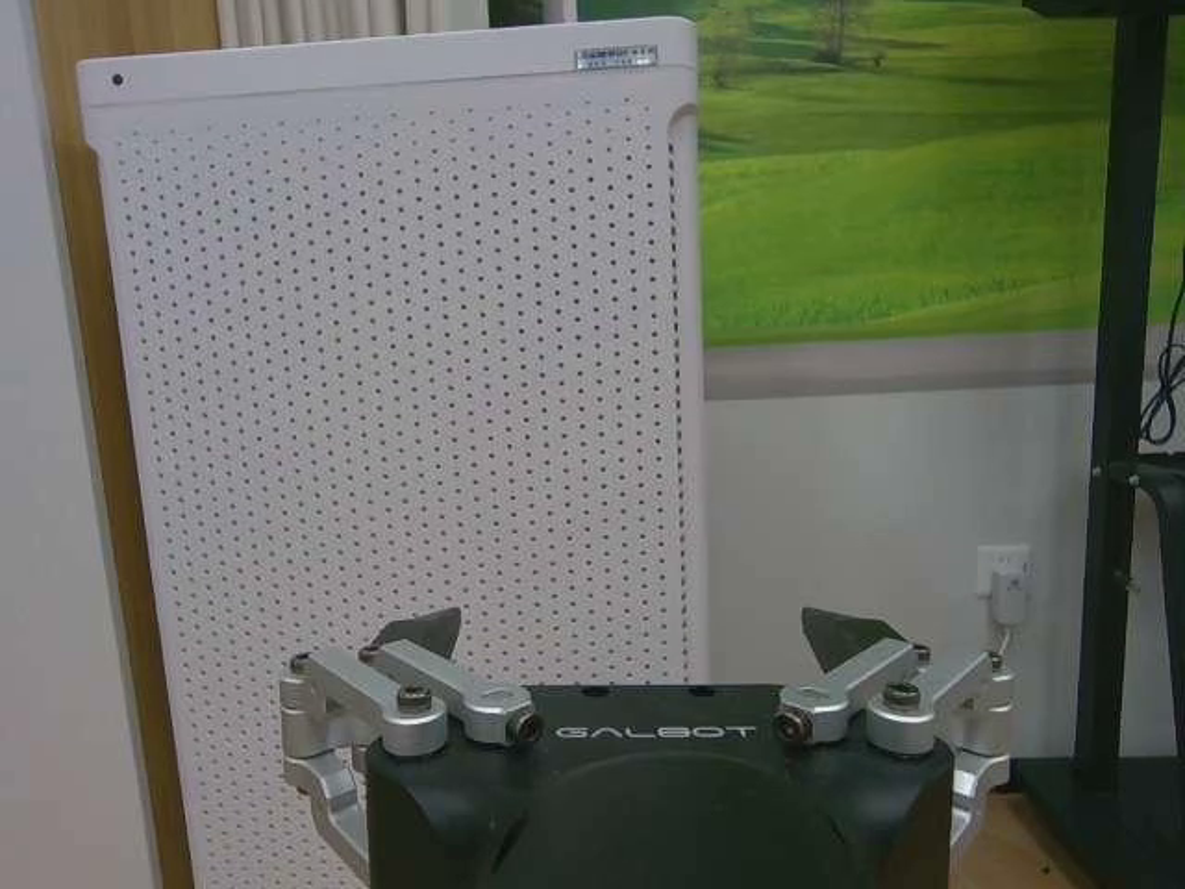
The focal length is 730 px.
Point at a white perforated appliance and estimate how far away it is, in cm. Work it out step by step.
Pixel: (404, 258)
Opposite edges: (141, 479), (699, 437)
Apparent span = √((699 − 141)² + (479 − 437)²) = 560 px
Real span ≈ 53.4 cm
Distance = focal length × real span / apparent span = 730 × 53.4 / 560 = 69.6 cm
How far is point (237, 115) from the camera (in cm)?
63.7
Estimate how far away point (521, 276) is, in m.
0.644
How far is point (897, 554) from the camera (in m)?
1.184
